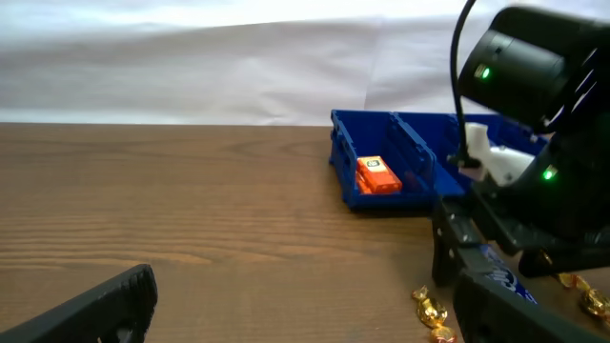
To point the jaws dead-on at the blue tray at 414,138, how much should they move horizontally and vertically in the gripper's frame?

5.2 inches right / 2.7 inches down

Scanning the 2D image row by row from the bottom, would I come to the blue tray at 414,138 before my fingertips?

No

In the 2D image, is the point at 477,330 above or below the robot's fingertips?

Below

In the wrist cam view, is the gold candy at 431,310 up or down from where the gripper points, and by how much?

6.2 inches down

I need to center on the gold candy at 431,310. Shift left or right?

Right

